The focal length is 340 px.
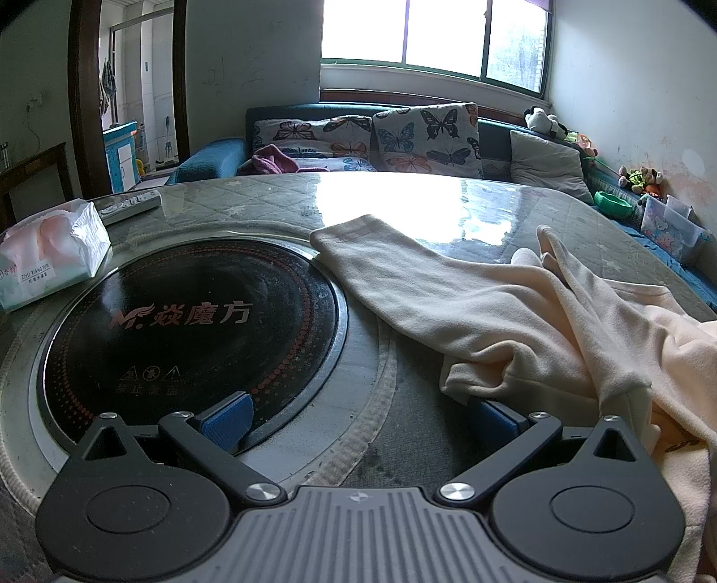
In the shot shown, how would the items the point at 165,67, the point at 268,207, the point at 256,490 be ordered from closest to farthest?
the point at 256,490, the point at 268,207, the point at 165,67

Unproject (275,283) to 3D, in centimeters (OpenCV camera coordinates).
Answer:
(-6.6, -2.5, 24.8)

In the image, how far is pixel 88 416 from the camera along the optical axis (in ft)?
0.455

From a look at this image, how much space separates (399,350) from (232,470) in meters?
0.135

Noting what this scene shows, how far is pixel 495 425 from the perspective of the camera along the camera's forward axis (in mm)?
110

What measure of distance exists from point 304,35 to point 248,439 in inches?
79.40

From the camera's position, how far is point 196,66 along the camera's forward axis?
51.01 inches

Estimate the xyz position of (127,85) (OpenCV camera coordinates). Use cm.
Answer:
(-271.2, -266.5, 240.6)

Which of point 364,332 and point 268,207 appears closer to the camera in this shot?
point 364,332

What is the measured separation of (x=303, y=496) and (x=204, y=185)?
50.0cm

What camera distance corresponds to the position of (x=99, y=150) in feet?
4.973

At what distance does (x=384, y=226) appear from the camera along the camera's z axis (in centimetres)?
29.4

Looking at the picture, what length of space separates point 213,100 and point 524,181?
188.5 centimetres

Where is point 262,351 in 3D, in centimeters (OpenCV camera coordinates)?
(-5.9, 2.1, 19.3)

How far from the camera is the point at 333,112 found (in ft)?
5.116

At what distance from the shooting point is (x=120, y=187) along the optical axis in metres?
2.256

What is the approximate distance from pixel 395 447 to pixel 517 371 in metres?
0.063

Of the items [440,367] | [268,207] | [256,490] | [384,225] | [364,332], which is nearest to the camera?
[256,490]

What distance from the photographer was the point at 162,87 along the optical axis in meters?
2.726

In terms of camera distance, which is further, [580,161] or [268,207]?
[580,161]

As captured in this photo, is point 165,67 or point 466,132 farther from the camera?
point 165,67

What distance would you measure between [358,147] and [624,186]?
175.7cm

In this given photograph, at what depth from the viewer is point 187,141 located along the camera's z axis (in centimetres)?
156.9
